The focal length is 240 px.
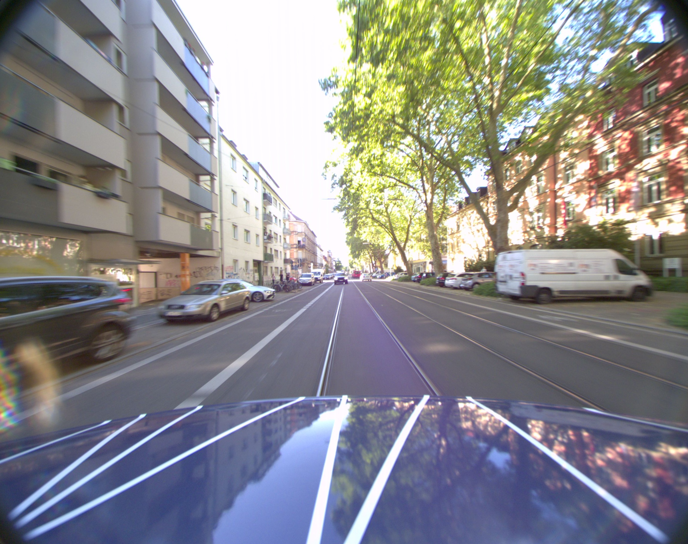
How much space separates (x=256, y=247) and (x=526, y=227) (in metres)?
31.4

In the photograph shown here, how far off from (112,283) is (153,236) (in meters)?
2.84

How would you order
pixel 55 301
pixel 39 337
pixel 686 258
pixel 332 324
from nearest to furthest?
pixel 39 337
pixel 55 301
pixel 332 324
pixel 686 258

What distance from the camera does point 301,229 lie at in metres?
63.4

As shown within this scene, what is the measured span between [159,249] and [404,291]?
16.8 metres

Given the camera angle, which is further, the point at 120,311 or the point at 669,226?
the point at 669,226

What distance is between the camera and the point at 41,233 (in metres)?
8.77

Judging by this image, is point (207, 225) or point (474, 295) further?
point (207, 225)

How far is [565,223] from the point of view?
20060mm

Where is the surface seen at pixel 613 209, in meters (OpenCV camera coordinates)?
(21.33, -5.17, 19.25)

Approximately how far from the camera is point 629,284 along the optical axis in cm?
1051

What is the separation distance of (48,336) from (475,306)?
1291 centimetres

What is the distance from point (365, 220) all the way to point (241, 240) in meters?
21.3

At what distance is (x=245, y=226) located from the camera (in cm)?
2608

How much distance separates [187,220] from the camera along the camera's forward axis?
1704cm

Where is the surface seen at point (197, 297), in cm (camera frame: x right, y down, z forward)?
(-557, 86, 908)

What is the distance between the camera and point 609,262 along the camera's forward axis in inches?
414

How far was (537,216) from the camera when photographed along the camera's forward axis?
25.7 m

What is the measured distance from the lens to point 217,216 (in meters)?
20.9

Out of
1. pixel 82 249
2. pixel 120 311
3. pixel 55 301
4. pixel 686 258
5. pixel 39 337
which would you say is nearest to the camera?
pixel 39 337

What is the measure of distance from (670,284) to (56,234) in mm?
28792

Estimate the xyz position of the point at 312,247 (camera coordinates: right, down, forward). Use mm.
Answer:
(-10448, -8739, 76729)

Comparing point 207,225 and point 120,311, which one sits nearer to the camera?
point 120,311
